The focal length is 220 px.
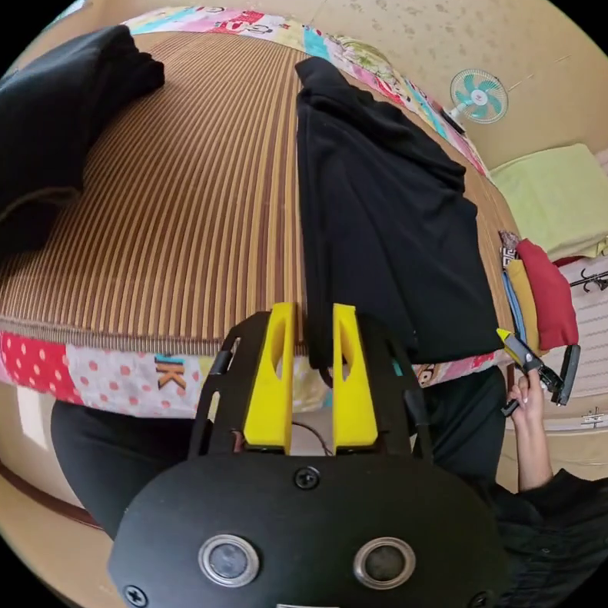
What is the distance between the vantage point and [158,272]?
178mm

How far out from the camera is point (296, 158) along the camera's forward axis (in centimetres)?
28.3

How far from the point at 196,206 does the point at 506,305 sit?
877mm

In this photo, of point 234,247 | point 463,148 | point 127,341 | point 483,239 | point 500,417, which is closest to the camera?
point 127,341

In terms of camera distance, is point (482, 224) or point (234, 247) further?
point (482, 224)

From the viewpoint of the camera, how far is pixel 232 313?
194 mm

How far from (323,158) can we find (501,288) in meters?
0.732

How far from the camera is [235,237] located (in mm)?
217

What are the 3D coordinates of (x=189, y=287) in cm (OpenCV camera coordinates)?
(-10.6, -1.6, 18.7)

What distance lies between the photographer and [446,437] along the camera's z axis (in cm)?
40.8

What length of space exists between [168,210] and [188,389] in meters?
0.182

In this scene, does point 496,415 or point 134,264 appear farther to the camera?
point 496,415

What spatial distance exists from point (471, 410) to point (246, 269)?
0.625m

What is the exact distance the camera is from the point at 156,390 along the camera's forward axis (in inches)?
6.71

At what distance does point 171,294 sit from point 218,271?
0.050 meters

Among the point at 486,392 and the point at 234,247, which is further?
the point at 486,392

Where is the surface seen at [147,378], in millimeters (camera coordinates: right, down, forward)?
(-147, 68, 167)

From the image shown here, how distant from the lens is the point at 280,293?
21.5cm

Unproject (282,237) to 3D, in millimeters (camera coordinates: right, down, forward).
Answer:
(-25, -74, 236)

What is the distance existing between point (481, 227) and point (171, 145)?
3.099 ft

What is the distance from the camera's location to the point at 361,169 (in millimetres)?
308

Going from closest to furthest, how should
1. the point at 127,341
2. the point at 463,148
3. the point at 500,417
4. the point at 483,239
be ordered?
the point at 127,341 → the point at 500,417 → the point at 483,239 → the point at 463,148

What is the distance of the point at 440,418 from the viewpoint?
443 mm
